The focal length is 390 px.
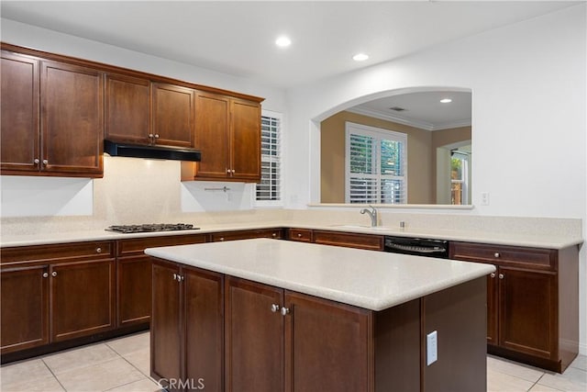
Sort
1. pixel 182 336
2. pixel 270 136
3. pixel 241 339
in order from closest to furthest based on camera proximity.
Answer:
pixel 241 339, pixel 182 336, pixel 270 136

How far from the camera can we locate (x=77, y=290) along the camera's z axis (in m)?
3.12

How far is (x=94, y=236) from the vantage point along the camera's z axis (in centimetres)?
321

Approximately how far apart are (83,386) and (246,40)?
3128mm

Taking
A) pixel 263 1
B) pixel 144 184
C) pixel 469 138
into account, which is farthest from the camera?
pixel 469 138

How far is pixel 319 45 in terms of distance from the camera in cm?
385

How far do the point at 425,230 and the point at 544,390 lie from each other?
1618 millimetres

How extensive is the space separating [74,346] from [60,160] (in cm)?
155

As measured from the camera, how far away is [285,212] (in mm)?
5438

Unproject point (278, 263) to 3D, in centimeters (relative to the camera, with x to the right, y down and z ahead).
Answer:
(-8, 34, 195)

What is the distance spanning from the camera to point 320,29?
3477mm

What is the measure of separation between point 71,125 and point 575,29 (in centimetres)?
422

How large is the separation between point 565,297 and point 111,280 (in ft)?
11.5

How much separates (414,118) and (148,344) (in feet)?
19.8

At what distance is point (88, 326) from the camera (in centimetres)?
317

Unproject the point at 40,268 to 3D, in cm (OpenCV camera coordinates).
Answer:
(-191, 55, 294)

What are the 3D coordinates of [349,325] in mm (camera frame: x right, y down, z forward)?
(195, 448, 1345)

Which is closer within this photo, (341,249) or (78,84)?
(341,249)

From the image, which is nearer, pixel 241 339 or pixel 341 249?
pixel 241 339

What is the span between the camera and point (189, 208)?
452 cm

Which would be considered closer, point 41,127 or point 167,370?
point 167,370

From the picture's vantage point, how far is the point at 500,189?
347 centimetres

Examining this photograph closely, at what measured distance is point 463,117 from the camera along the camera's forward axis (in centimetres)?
726
